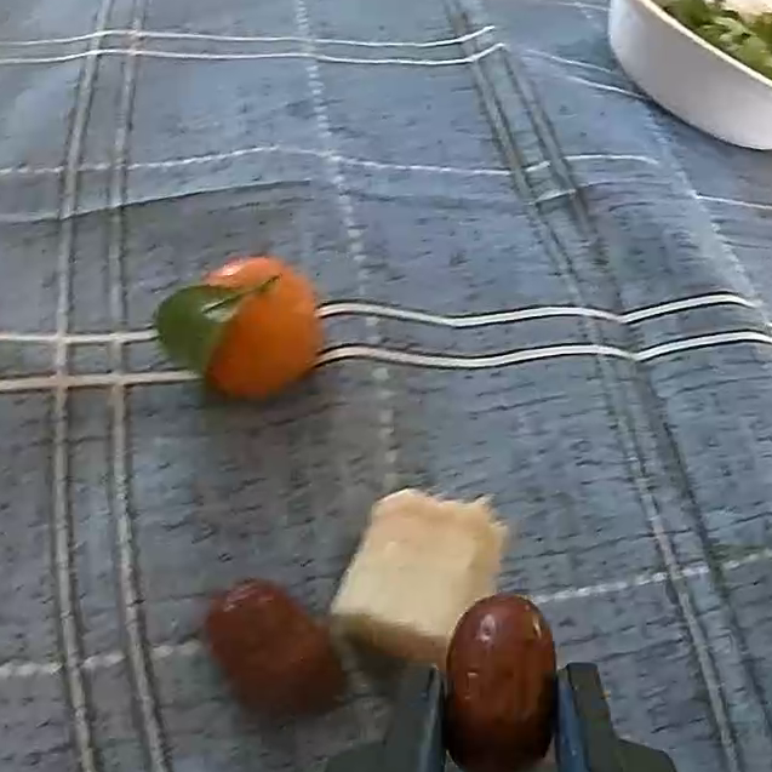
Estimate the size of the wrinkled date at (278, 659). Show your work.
Physical span ≈ 3.1 cm
Opposite edges: (238, 584), (309, 716)
Span in pixels = sqrt((309 - 238)^2 + (716 - 584)^2) = 150 px
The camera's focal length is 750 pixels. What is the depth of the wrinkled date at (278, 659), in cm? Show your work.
Depth = focal length * physical span / span in pixels = 750 * 3.1 / 150 = 15.5 cm
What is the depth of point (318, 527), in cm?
17.2
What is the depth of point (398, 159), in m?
0.237
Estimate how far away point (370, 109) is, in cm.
24.6
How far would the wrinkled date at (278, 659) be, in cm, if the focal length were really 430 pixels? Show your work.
Depth = focal length * physical span / span in pixels = 430 * 3.1 / 150 = 8.9 cm
